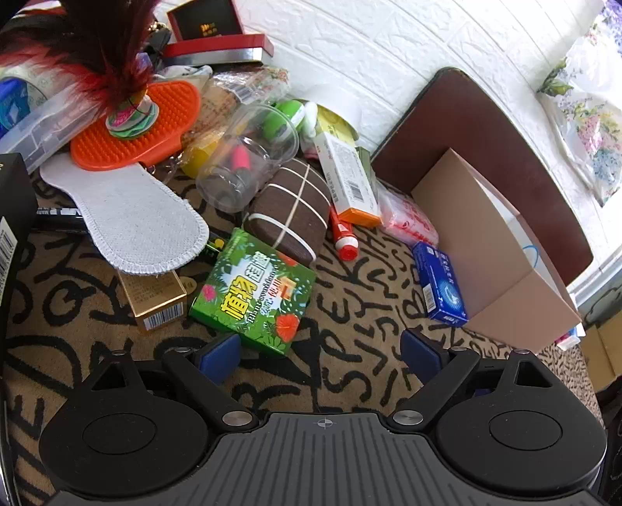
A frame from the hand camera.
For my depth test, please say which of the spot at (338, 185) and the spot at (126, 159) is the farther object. The more distant is the spot at (338, 185).
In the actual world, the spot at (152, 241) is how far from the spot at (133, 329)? roughly 53 millimetres
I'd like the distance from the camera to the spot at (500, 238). Looks like 307 millimetres.
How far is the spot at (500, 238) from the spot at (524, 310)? They're about 100 millimetres apart.
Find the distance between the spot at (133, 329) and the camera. The camera is 132 millimetres from the spot at (133, 329).
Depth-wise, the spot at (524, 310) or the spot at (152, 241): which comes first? The nearer one is the spot at (152, 241).
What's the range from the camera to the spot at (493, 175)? Looks like 495 millimetres.
